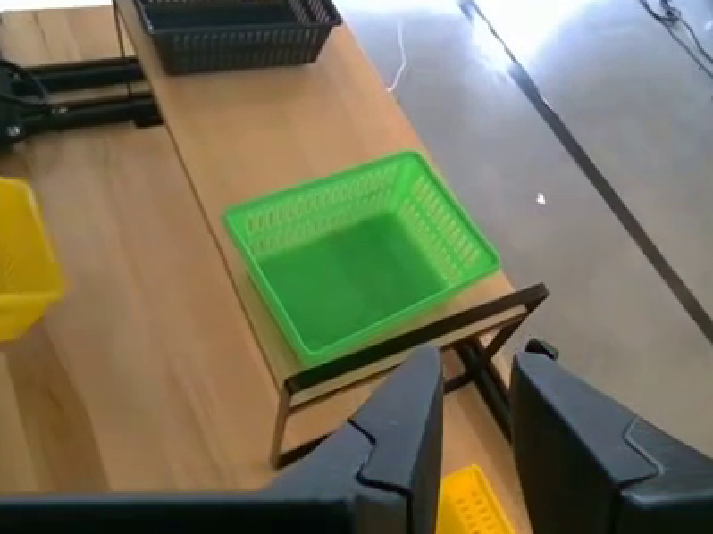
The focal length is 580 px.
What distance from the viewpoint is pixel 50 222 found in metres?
0.573

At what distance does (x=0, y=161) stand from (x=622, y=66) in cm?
254.8

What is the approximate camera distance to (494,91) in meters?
2.191

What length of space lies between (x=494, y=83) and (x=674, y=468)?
233.8 centimetres

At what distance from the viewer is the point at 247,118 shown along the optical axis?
495 millimetres

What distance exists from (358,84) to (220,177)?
0.171m

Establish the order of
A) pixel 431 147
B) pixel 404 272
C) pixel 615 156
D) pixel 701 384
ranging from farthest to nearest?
pixel 615 156
pixel 431 147
pixel 701 384
pixel 404 272

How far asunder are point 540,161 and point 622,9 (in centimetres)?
134.5

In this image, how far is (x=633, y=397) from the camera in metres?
1.580

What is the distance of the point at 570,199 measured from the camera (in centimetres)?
195.9

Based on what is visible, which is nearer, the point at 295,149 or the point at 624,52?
the point at 295,149

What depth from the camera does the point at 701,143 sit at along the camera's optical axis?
2.299m

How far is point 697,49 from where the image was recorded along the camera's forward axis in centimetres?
272.6

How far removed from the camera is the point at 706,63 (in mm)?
2681

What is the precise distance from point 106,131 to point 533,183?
159.5 cm

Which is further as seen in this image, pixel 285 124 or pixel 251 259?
pixel 285 124

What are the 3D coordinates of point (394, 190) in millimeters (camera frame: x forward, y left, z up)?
(454, -31, 60)

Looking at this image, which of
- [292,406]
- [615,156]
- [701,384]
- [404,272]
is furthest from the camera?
[615,156]

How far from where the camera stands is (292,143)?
49.0 centimetres

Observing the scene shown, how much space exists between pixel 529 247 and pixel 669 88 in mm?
1315

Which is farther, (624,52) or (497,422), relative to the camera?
(624,52)

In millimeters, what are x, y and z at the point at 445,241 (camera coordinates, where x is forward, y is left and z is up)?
(433, -68, 19)

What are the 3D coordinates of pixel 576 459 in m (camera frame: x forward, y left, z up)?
(0.069, -0.027, -0.024)
